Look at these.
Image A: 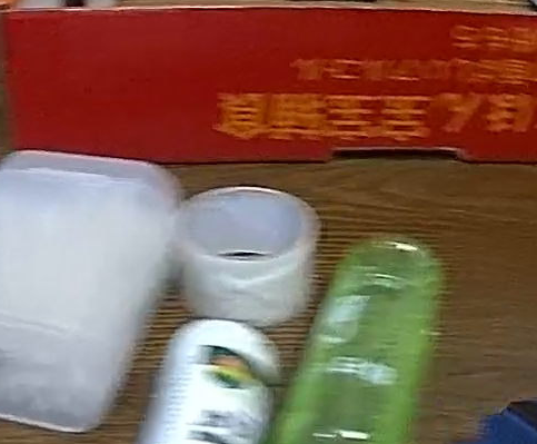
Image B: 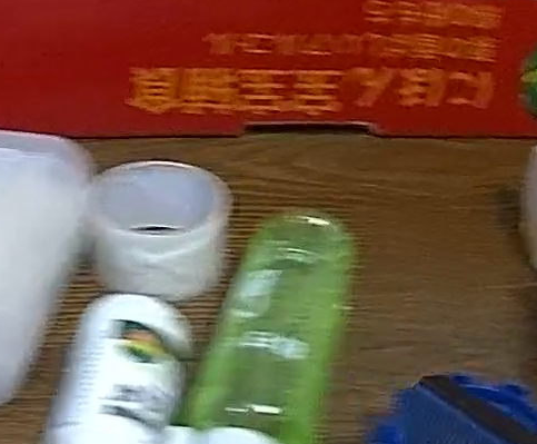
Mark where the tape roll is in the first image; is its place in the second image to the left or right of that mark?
Left
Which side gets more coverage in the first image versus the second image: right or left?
Left
